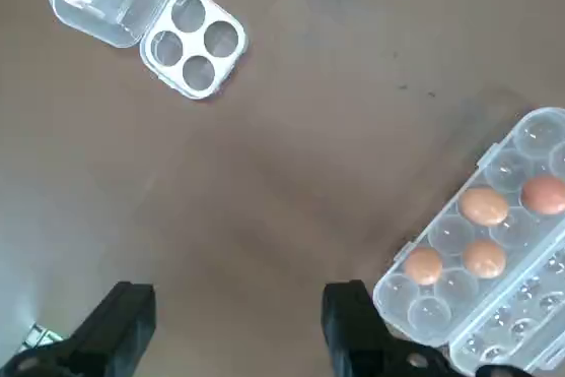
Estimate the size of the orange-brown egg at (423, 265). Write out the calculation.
Real size ≈ 4.2 cm
Opposite edges: (412, 279), (436, 251)
Size in the image = √((436 − 412)² + (279 − 251)²) = 37 px
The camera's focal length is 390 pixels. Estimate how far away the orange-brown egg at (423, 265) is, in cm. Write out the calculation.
Distance = focal length × real size / size in the image = 390 × 4.2 / 37 = 44.3 cm
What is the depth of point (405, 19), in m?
0.438
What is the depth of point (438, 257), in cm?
45.2
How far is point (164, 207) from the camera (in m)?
0.523
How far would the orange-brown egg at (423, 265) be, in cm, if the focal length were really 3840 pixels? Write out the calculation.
Distance = focal length × real size / size in the image = 3840 × 4.2 / 37 = 435.9 cm
